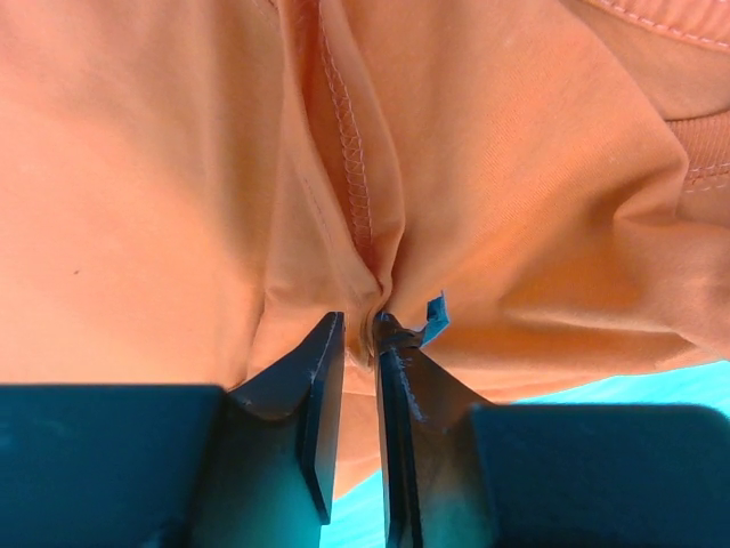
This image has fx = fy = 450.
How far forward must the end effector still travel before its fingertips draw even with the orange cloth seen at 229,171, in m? 0.037
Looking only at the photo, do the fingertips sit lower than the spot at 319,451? no
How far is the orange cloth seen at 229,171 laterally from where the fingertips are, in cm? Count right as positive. -4.2
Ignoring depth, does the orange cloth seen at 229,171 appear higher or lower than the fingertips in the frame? higher
